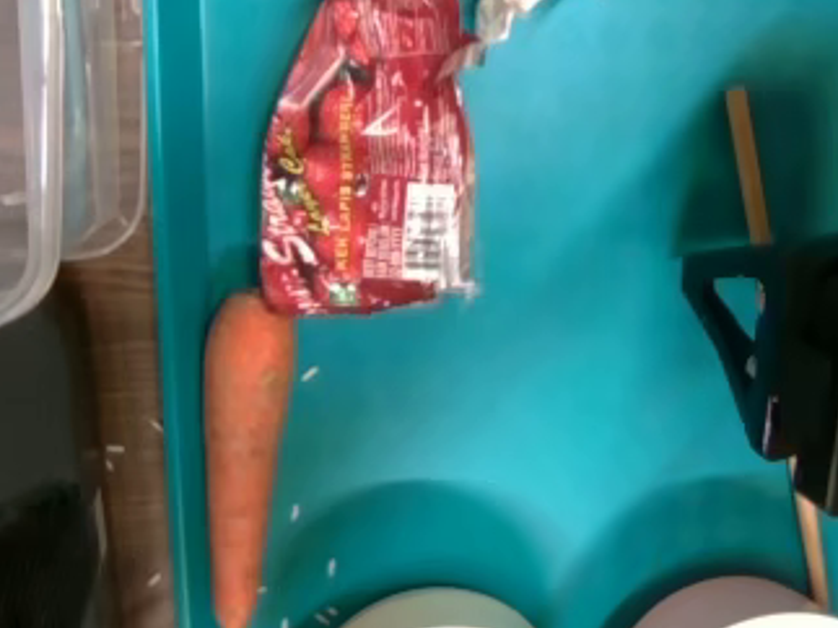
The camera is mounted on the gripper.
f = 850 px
Would moving the gripper left in the camera's view bring it closer to the carrot?
yes
Sliding the carrot straight sideways out of the frame, which way is the longer trip, left or right?
right
